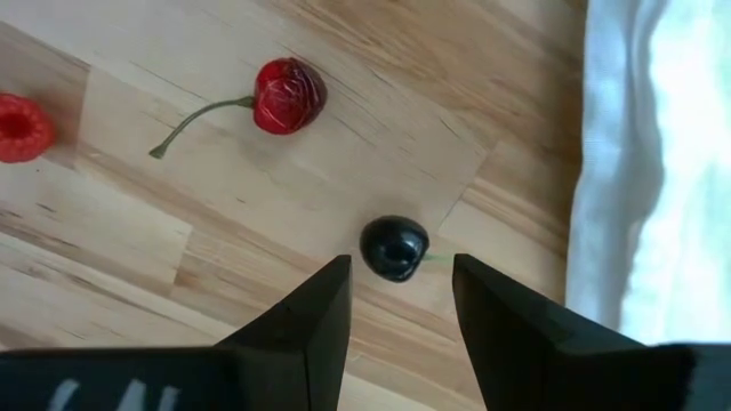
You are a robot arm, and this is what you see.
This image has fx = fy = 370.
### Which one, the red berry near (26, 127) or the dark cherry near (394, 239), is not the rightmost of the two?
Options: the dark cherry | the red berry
the red berry

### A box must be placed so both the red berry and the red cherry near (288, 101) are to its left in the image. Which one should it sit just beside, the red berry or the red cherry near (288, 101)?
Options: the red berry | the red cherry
the red cherry

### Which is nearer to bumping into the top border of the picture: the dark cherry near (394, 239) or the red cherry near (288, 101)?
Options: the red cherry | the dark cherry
the red cherry

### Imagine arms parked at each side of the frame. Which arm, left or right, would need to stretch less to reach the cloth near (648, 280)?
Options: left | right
right

